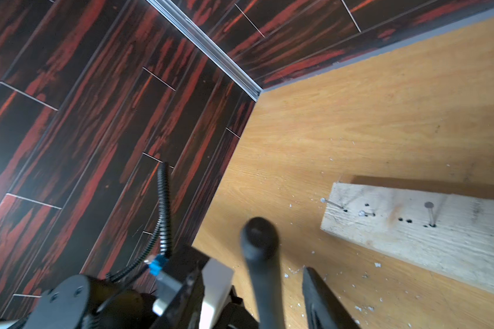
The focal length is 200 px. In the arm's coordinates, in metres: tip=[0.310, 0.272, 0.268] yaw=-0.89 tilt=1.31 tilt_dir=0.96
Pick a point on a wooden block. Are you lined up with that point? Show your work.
Wooden block: at (472, 249)
Where the gripper would land if it went straight down: (410, 325)
Gap right in the image ≈ 0.087 m
Gap up in the image ≈ 0.048 m
Image right, in the arm's axes = (cos(yaw), sin(yaw)) = (cos(-0.89), sin(-0.89)) = (0.629, -0.777)
Image up, in the arm's axes = (-sin(yaw), cos(yaw)) = (0.777, 0.629)
Move = gap right × image right + gap up × image up = 0.087 × (0.629, -0.777) + 0.048 × (0.777, 0.629) = (0.092, -0.037) m
New position = tip + move = (0.310, 0.272) + (0.092, -0.037) = (0.402, 0.235) m
Distance to move = √(0.092² + (-0.037)²) = 0.099 m
Lined up (within 0.02 m)? 0.099 ≥ 0.02, so no
